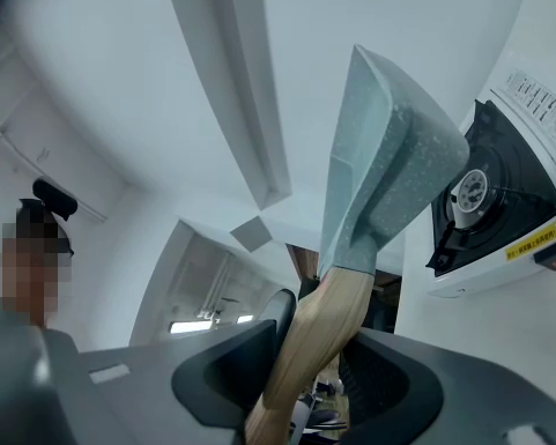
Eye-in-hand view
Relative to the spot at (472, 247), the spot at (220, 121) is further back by 18.0 inches.
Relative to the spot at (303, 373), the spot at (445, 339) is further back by 5.4 inches.
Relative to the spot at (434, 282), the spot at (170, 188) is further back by 46.1 inches.
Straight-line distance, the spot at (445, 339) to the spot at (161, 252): 65.2 inches.
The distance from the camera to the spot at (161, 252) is 50.4 inches.
